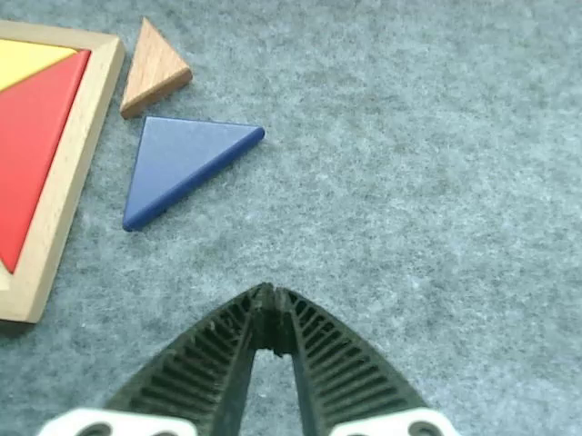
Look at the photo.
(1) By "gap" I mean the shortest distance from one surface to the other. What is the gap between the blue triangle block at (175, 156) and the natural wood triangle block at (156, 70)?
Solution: 0.9cm
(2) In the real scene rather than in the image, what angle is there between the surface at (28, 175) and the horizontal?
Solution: 2°
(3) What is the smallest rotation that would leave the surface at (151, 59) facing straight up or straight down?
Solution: 1°
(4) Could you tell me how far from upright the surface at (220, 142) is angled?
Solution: 88°
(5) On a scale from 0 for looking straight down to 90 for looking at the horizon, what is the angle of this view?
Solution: 19°
